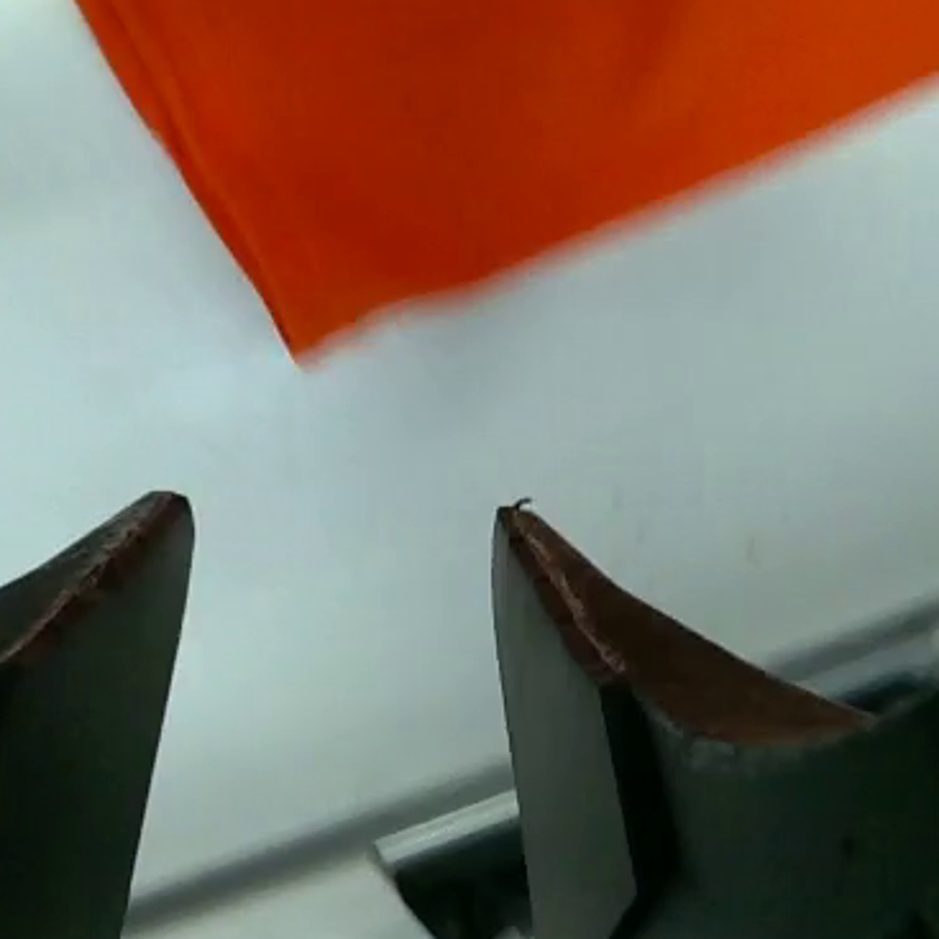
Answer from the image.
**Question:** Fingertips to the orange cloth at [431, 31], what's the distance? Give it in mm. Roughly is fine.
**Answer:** 106

